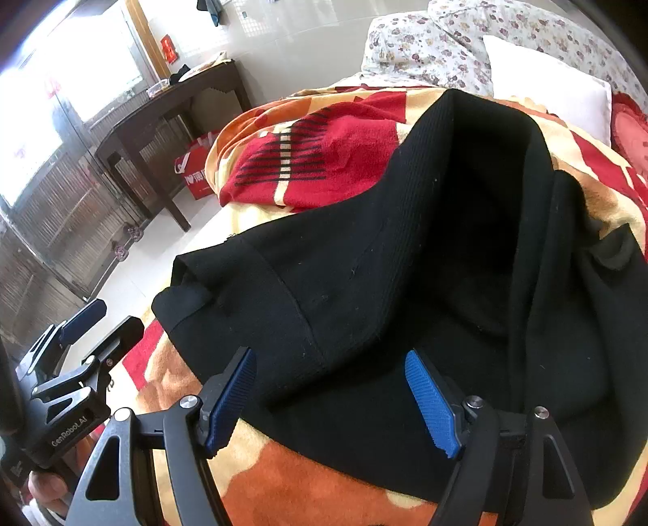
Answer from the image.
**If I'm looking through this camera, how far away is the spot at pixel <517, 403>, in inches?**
3.5

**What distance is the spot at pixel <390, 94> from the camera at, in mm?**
243

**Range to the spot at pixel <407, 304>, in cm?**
14.3

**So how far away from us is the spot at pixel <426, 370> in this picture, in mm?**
90

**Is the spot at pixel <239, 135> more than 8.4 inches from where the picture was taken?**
yes

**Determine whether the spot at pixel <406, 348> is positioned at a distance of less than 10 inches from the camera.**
yes

